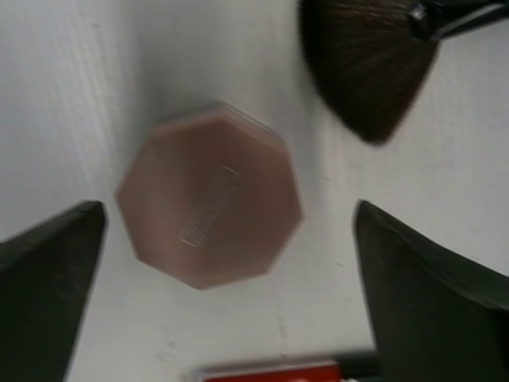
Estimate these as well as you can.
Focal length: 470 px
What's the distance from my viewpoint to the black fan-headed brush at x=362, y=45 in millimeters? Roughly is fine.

170 millimeters

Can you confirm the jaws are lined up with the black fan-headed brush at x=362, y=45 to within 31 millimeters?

nope

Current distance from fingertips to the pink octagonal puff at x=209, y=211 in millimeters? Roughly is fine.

21 millimeters

